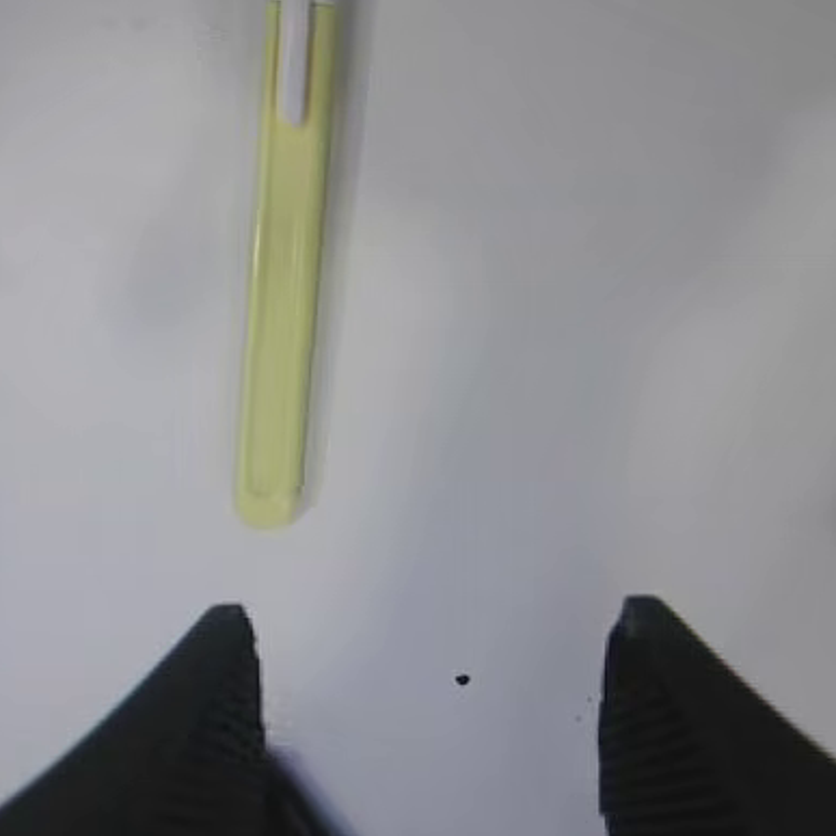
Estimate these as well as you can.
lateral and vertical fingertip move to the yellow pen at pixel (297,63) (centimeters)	left by 2 / up by 5
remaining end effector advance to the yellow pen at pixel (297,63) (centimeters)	15
